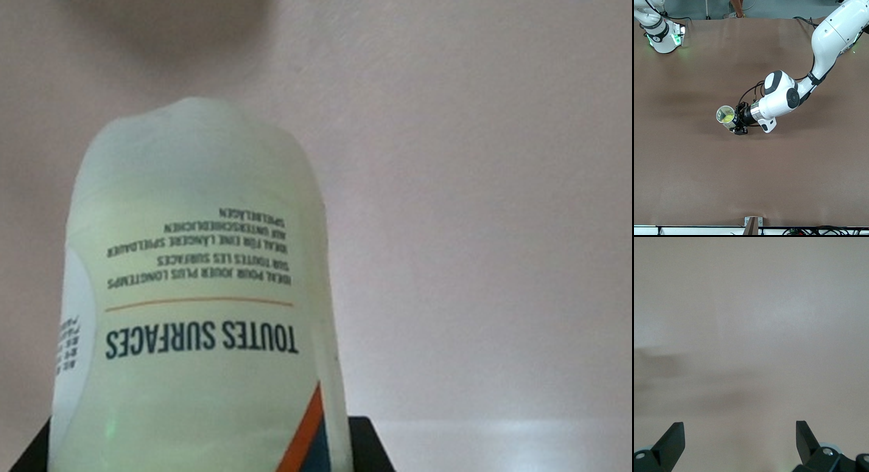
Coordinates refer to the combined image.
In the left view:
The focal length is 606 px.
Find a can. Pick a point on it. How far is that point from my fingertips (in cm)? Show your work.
Where the fingertips would meet: pixel (210, 461), depth ≈ 16.4 cm
Can: pixel (198, 352), depth ≈ 12.0 cm
Forward = object depth - fingertip depth = 12.0 - 16.4 = -4.4 cm
Right of the fingertips ≈ 0.0 cm
Down from the fingertips ≈ -3.8 cm
Straight-line distance = sqrt(forward^2 + right^2 + down^2) = sqrt((-4.4)^2 + 0.0^2 + (-3.8)^2) = 5.8 cm
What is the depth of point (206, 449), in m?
0.112
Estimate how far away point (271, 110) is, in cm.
23.9
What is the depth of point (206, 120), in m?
0.154
